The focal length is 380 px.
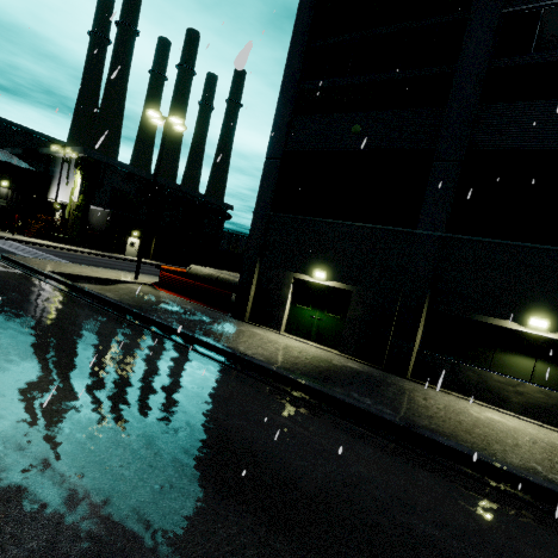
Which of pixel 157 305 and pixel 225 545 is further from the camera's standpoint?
pixel 157 305

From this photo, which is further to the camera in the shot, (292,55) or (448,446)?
(292,55)

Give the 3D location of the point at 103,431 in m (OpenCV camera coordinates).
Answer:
(-2.49, 2.21, 5.58)

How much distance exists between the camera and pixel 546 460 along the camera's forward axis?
808 centimetres

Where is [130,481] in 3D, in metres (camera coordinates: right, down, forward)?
(-1.73, 2.41, 4.51)

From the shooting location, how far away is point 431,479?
232 inches

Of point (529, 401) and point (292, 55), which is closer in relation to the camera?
point (529, 401)

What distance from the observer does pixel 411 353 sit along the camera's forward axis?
12689 millimetres

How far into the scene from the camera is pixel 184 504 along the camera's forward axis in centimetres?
423

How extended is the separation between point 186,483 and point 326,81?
16.6 metres

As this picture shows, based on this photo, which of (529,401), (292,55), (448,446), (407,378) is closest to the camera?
(448,446)

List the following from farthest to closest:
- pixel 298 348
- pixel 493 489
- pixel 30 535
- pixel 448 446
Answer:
pixel 298 348
pixel 448 446
pixel 493 489
pixel 30 535

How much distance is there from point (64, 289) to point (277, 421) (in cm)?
1315

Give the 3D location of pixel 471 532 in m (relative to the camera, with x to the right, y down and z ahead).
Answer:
(2.56, 3.37, 4.61)

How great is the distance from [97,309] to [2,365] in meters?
7.06

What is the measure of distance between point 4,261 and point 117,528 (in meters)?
21.7

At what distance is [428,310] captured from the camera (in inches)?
504

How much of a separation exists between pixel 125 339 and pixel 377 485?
8.04 metres

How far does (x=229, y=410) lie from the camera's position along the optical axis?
7205 millimetres

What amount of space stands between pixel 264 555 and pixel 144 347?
764 centimetres

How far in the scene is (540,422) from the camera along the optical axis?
10.2 m

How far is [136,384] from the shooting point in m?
7.65

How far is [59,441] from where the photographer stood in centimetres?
509
